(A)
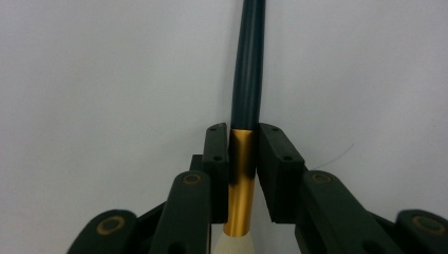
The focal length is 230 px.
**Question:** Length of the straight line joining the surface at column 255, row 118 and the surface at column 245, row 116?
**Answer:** 0.5 centimetres.

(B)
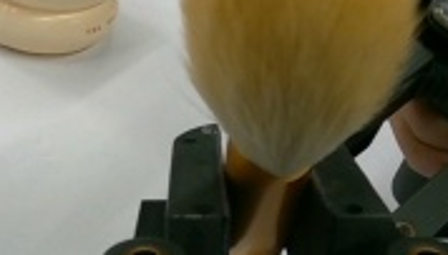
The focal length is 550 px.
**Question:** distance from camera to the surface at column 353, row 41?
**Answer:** 6.2 centimetres.

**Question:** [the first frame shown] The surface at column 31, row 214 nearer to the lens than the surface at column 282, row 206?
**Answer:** No.

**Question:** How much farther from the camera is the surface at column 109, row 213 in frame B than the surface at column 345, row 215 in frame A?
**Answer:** 21.7 centimetres.

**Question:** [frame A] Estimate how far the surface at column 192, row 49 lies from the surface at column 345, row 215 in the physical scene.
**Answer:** 9.3 centimetres.

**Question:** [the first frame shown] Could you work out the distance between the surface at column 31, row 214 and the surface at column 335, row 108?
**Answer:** 16.0 centimetres.

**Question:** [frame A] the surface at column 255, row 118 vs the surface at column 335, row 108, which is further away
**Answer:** The surface at column 335, row 108.

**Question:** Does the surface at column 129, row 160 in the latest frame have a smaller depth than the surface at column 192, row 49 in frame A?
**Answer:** No.

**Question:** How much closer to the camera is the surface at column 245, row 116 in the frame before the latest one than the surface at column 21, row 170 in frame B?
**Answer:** 18.0 centimetres.

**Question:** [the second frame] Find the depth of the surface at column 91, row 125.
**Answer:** 30.8 centimetres.

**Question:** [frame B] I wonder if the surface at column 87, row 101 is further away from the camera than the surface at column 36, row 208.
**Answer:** Yes.

